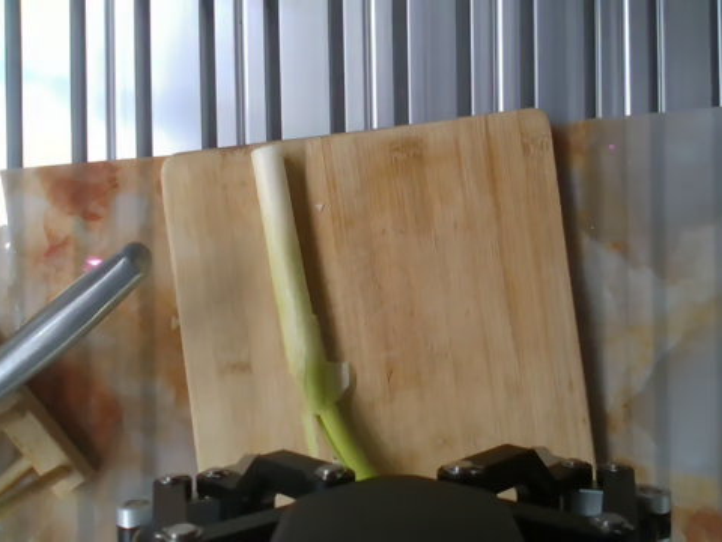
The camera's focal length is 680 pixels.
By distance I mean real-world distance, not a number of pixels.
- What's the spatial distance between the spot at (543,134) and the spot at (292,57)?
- 16.3 cm
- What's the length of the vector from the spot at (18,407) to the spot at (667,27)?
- 45.8 cm
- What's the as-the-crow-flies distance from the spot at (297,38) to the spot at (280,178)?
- 9.7 cm
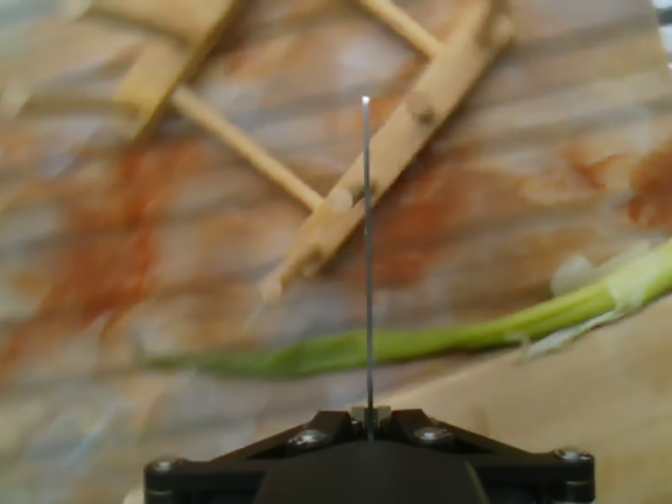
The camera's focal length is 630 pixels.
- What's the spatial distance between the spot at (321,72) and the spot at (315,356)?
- 14.9 cm
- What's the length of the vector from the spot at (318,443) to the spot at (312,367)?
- 21.6 cm
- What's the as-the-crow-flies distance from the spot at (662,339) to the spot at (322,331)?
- 17.1 cm
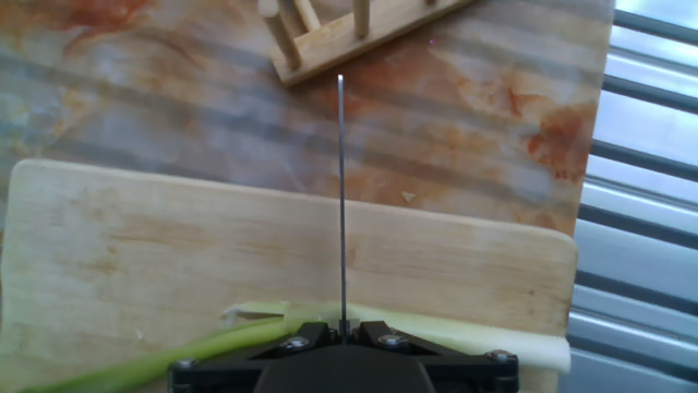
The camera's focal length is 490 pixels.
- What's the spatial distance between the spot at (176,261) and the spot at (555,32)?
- 26.6 cm
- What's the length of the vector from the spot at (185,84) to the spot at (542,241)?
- 23.4 cm
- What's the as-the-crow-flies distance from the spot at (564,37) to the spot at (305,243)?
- 20.0 cm
